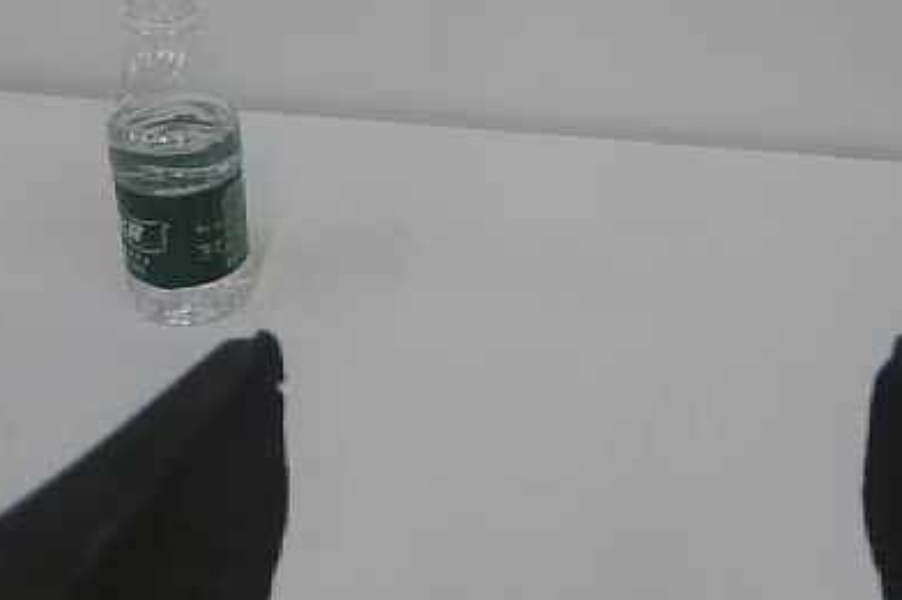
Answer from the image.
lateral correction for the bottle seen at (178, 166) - 17.5 centimetres to the left.
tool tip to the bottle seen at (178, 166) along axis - 37.7 centimetres.
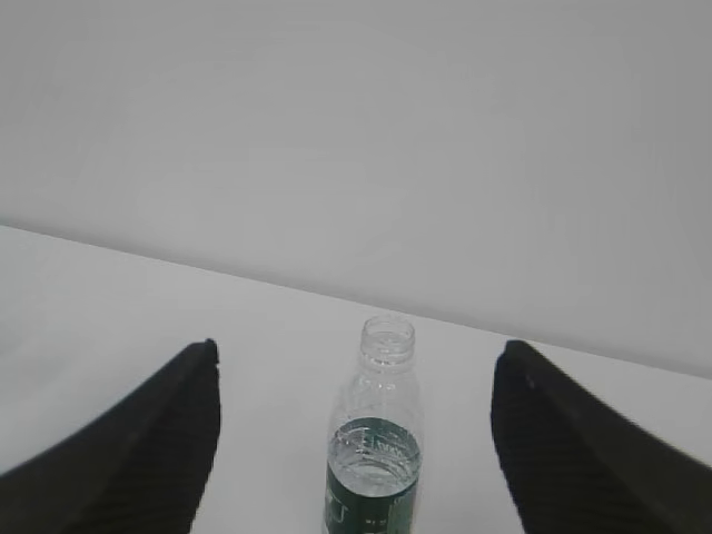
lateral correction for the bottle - 1.5 centimetres to the right.
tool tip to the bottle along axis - 13.5 centimetres.
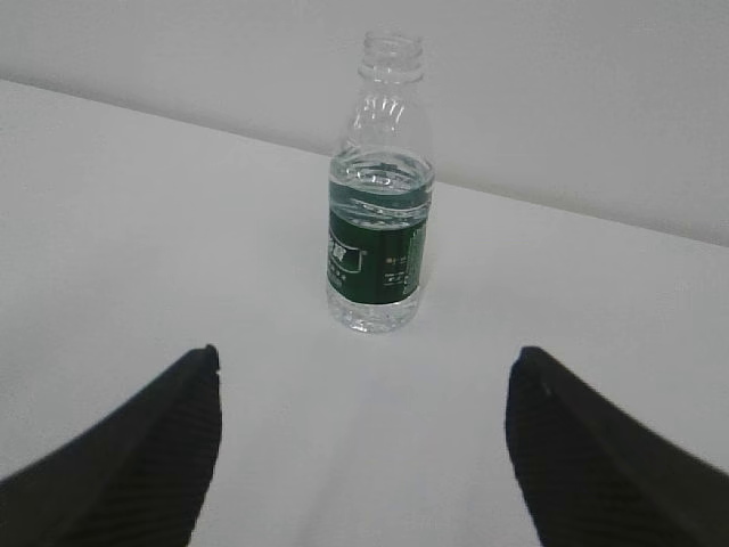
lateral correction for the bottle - 1.3 centimetres to the right.
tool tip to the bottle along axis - 18.7 centimetres.
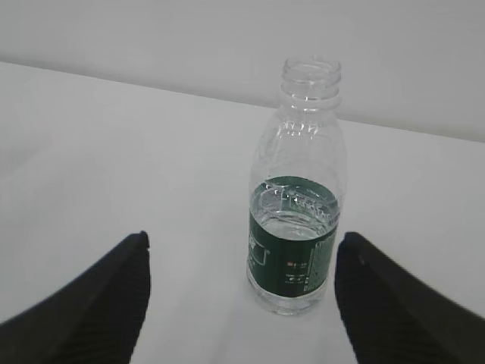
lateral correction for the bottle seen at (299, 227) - 3.5 centimetres to the right.
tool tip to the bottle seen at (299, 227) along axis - 8.1 centimetres.
